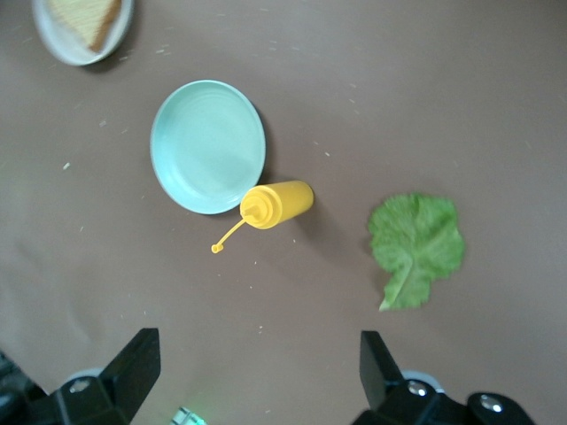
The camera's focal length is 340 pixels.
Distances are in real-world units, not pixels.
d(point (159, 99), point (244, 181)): 207 mm
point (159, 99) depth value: 560 mm
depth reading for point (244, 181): 513 mm
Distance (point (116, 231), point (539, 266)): 660 mm
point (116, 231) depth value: 635 mm
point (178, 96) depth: 520 mm
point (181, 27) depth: 528 mm
